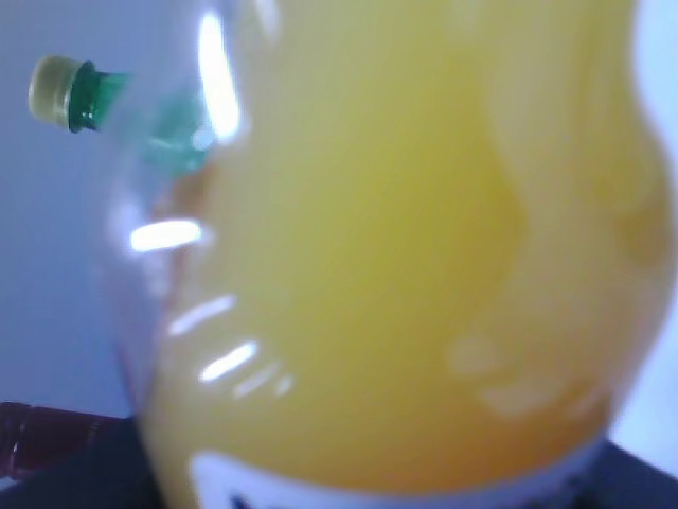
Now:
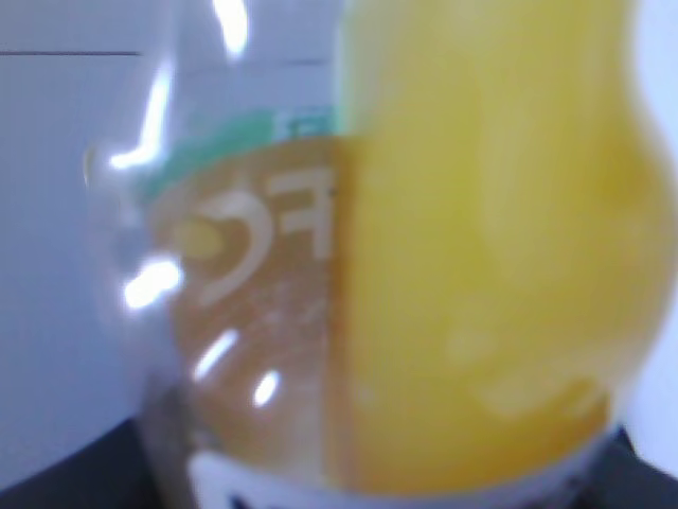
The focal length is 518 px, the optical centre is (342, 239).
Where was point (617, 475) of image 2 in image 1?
on the gripper
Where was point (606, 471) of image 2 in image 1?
on the gripper
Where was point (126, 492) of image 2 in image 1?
on the gripper
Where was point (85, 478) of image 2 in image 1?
on the gripper
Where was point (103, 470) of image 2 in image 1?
on the gripper
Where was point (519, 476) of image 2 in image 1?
on the gripper
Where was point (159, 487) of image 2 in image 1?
on the gripper
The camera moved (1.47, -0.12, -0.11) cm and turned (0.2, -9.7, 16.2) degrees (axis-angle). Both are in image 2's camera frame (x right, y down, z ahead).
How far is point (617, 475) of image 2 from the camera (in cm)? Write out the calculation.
In image 1: it moves with the camera, so can't triangulate
Depth ~ 6.8 cm
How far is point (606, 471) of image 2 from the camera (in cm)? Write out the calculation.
In image 1: it moves with the camera, so can't triangulate
Depth ~ 6.9 cm
